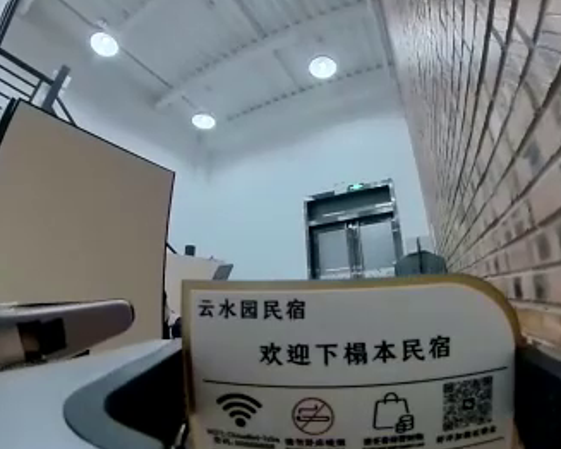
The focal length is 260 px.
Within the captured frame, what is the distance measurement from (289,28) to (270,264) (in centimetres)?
466.1

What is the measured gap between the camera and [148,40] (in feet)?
14.29

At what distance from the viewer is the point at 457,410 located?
5.4 centimetres

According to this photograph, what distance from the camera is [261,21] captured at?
414.1 centimetres

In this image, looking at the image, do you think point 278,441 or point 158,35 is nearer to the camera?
point 278,441

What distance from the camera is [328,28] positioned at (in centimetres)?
412.4

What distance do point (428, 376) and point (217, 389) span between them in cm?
6.5

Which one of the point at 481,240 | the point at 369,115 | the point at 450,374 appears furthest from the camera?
the point at 369,115

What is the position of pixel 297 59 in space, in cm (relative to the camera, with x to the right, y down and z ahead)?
(21.1, -346.1, 492.8)

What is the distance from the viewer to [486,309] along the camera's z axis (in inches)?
2.30

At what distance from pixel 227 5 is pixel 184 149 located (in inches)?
135.89

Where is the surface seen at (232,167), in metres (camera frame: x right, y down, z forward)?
(-1.201, -1.396, 6.441)

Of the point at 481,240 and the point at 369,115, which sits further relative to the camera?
the point at 369,115

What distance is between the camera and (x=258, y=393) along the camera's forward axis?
73mm

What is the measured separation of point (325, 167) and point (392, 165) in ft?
4.52

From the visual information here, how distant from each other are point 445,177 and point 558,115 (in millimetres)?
1095

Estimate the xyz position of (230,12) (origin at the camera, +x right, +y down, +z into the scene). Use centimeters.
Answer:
(-108.4, -369.9, 395.1)

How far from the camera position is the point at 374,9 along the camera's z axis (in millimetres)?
3338

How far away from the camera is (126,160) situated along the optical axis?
1.30 meters

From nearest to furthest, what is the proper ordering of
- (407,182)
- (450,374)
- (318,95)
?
(450,374) → (407,182) → (318,95)

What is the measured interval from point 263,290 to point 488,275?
0.78 meters

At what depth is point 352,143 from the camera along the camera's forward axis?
5.00 metres

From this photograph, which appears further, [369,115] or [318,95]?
[318,95]
